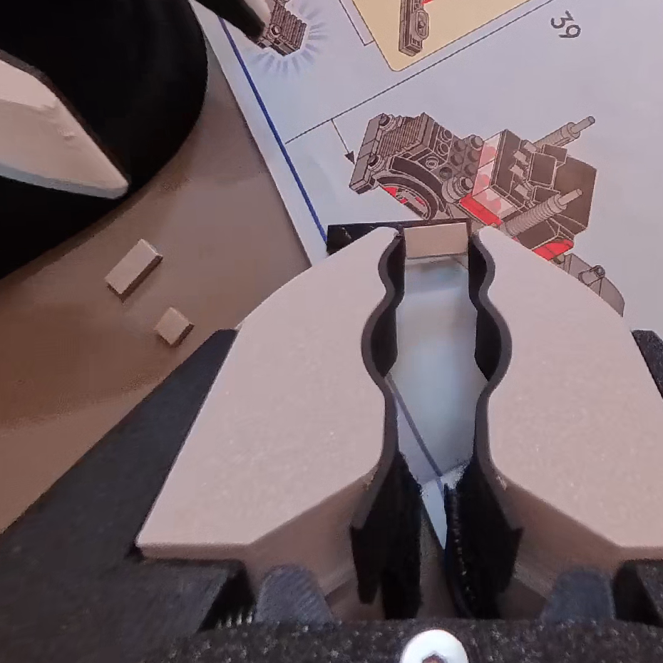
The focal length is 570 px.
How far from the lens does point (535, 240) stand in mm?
146

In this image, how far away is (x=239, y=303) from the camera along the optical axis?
0.569 feet

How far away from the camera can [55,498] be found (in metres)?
0.079

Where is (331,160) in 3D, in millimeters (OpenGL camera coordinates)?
(1, 52, -167)

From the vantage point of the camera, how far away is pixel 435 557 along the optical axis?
0.149 meters

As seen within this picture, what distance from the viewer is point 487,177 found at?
15.2cm

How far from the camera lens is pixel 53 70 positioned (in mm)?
178

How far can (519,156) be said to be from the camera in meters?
0.150

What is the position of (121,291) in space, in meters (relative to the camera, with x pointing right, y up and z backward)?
(-0.058, 0.014, -0.182)

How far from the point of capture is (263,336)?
0.322ft

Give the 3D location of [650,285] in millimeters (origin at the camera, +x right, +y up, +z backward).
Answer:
(83, 13, -135)

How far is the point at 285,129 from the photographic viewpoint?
173 mm
